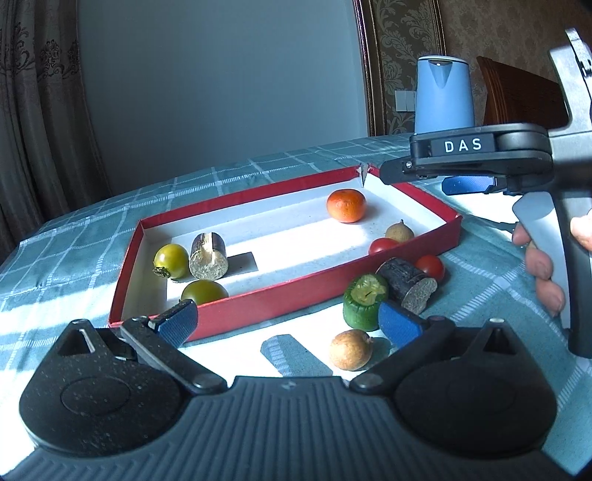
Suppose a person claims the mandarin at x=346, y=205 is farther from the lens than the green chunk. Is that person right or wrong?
right

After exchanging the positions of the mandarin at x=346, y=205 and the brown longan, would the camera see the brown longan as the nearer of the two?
no

